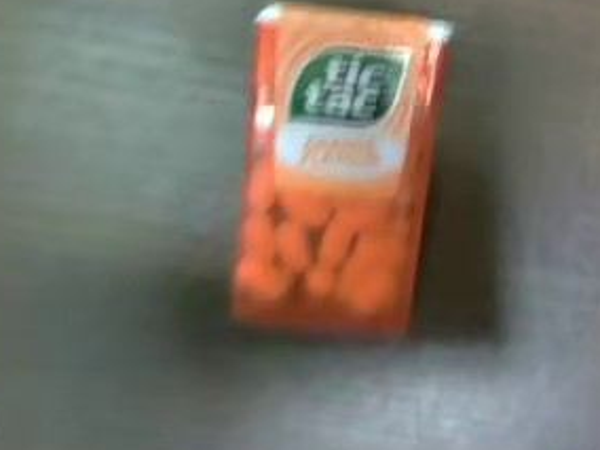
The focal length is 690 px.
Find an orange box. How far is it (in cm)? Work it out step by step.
Location: (347, 75)
Edge pixels: (327, 328), (354, 10)
Apparent size = √((354 - 327)² + (328 - 10)²) = 319 px
True size ≈ 6.4 cm
Depth = focal length · true size / apparent size = 690 · 6.4 / 319 = 13.8 cm
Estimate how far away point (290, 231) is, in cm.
13.9
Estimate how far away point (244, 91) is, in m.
0.148
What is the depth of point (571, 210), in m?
0.150
